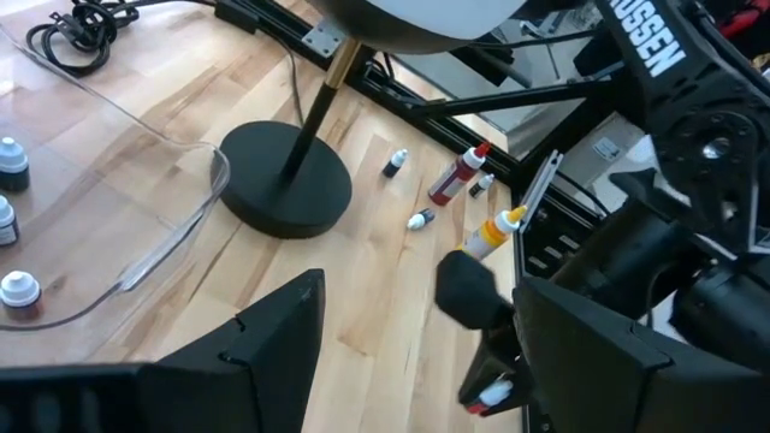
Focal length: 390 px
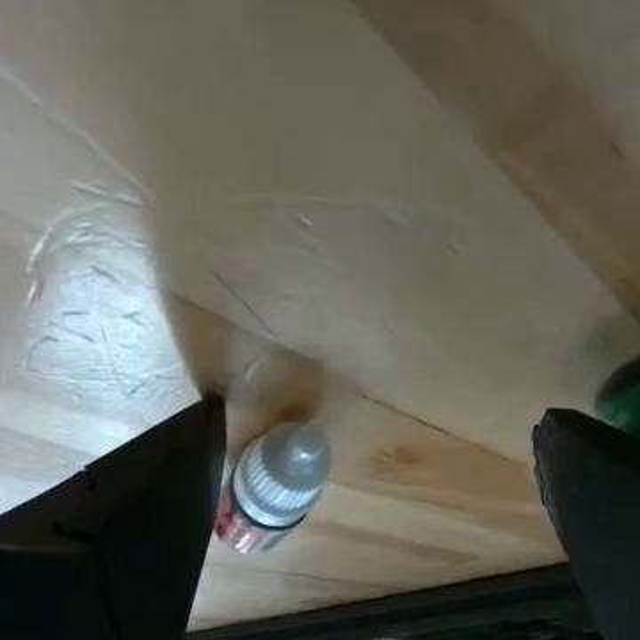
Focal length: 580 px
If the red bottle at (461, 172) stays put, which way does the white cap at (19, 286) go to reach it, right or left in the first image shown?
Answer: Right
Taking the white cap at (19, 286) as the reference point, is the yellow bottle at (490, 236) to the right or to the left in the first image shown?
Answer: Right
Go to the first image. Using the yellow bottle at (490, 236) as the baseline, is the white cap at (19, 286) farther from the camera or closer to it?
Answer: Closer
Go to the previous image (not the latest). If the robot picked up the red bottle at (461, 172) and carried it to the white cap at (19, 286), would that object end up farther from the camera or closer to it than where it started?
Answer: Closer
